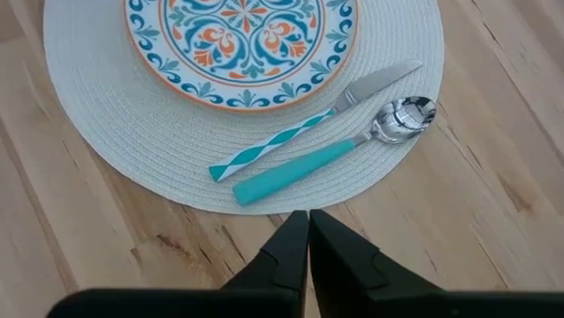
the spot at pixel (414, 6) or the spot at pixel (118, 121) nearer camera	The spot at pixel (118, 121).
the spot at pixel (309, 12) distance to camera	11.9 inches.
the spot at pixel (471, 251) z distance from camera	11.1 inches.
distance from camera to the spot at pixel (545, 31)	13.7 inches.
the spot at pixel (545, 31) / the spot at pixel (309, 12) distance	10.3 inches.
distance the spot at pixel (221, 219) to the spot at pixel (460, 216)	8.4 inches.
sensor-to-spot at pixel (460, 216) distance	11.3 inches.
distance camera to the spot at pixel (221, 219)	10.1 inches.
